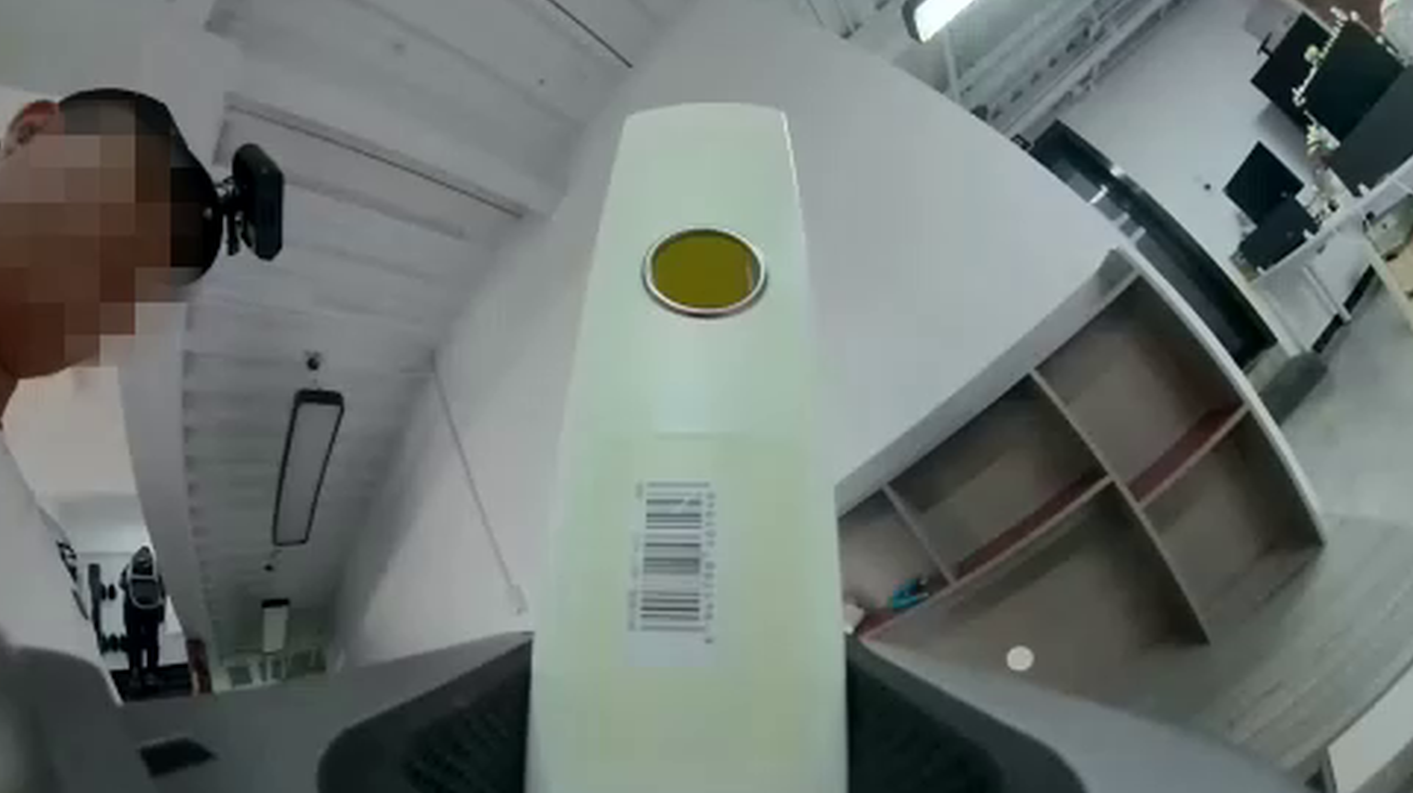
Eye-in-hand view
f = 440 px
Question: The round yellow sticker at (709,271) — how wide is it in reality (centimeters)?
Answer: 2.8 centimeters

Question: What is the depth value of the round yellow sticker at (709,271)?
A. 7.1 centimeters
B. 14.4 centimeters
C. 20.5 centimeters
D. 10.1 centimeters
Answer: D.

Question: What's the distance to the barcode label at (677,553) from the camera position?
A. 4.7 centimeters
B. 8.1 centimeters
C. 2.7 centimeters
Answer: B.

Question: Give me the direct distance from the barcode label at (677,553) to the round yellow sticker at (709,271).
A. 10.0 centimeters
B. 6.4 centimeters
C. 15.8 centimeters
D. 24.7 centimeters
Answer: B.

